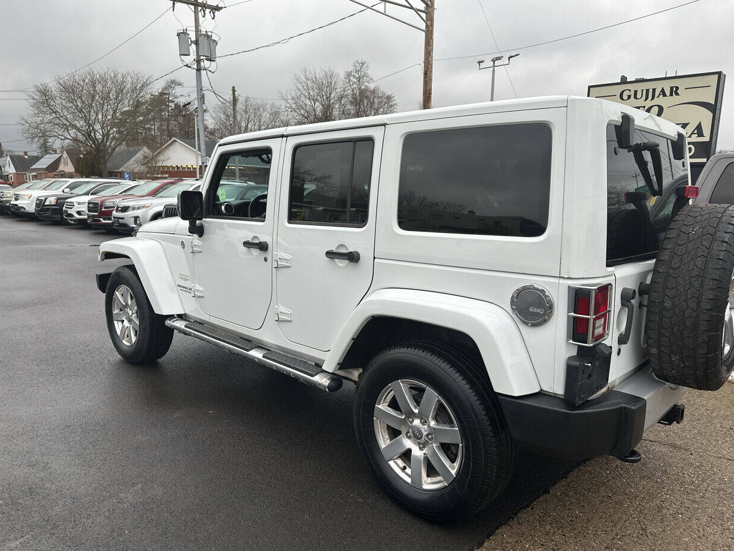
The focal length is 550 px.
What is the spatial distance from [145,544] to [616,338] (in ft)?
7.97

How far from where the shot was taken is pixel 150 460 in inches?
134

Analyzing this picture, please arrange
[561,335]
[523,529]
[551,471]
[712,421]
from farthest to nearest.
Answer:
[712,421] → [551,471] → [523,529] → [561,335]

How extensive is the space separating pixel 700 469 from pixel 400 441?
197 cm

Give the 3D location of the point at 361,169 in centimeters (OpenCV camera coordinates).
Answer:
(-3, -60, 308)

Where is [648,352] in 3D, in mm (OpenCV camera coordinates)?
(1309, 358, 2541)

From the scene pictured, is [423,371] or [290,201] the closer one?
[423,371]

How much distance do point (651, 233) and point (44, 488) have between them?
3574 mm

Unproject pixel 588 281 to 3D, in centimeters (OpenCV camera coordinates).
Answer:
(92, 2, 229)

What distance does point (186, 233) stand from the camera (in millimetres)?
4367

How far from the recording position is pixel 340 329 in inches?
125

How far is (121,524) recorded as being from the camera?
9.07 ft

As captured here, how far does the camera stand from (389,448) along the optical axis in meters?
2.91

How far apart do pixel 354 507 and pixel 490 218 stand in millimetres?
1701

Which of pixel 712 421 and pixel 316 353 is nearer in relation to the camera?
pixel 316 353

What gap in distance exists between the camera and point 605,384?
2.45m

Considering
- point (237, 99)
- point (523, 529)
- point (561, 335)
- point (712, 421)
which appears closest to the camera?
point (561, 335)

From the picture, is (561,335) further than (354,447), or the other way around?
(354,447)

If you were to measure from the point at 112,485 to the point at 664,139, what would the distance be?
12.1 feet

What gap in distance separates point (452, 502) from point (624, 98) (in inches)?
415

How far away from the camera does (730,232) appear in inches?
95.1

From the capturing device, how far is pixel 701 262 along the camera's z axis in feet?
7.82

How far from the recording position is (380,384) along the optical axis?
2.87 m
